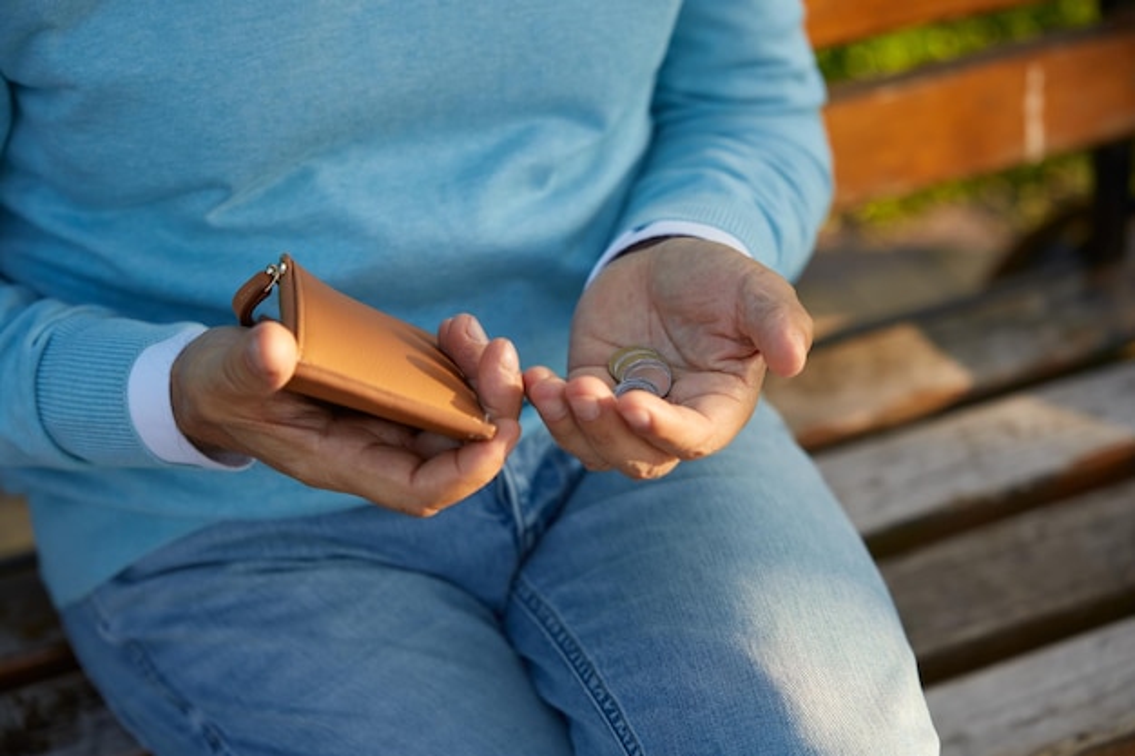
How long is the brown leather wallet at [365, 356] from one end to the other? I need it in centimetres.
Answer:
12.5cm
